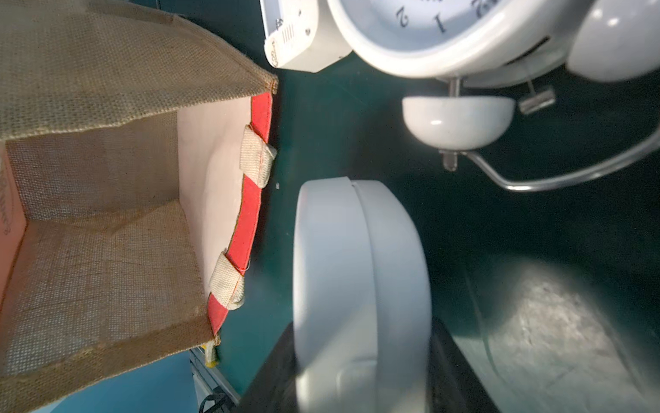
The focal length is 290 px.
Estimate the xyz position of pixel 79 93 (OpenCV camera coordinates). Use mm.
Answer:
(-128, -55, 157)

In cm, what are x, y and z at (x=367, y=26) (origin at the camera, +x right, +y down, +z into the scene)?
(1.2, -5.2, 8.6)

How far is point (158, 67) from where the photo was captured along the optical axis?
0.620 feet

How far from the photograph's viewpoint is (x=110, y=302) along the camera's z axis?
0.312 meters

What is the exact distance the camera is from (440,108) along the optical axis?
0.260 ft

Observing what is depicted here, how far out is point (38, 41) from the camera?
17.6 cm

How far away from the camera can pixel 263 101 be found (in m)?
0.213

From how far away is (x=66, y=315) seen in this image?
0.958 feet

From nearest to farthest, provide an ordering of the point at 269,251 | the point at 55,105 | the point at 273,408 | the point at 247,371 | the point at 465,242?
the point at 273,408, the point at 465,242, the point at 55,105, the point at 269,251, the point at 247,371

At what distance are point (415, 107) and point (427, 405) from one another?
0.086 meters

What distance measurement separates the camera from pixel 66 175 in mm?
335

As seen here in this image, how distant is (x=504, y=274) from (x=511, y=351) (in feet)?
0.098

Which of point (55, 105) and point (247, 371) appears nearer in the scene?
point (55, 105)

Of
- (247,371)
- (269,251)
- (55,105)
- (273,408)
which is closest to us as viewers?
(273,408)

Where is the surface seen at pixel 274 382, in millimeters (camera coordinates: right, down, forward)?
(-13, 39, 74)

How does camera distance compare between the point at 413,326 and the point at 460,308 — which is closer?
the point at 413,326

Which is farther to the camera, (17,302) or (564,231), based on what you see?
(17,302)

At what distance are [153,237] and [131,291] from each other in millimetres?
67

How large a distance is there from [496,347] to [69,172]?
419 mm

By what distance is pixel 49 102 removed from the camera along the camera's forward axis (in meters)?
0.149

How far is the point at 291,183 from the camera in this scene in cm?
22.0

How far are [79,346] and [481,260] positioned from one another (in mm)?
333

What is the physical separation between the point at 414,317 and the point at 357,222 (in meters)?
0.029
